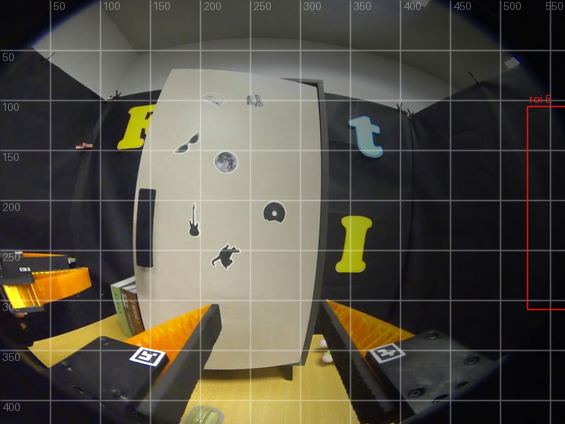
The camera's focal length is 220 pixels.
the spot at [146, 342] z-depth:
0.073 m
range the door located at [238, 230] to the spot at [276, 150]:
0.187 m
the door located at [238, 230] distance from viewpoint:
0.360 m
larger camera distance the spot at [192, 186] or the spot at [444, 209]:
the spot at [444, 209]
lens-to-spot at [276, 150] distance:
0.388 m
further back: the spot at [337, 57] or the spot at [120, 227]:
the spot at [337, 57]
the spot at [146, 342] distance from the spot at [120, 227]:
0.969 m
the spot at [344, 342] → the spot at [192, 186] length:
0.337 m
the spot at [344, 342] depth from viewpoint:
0.089 m
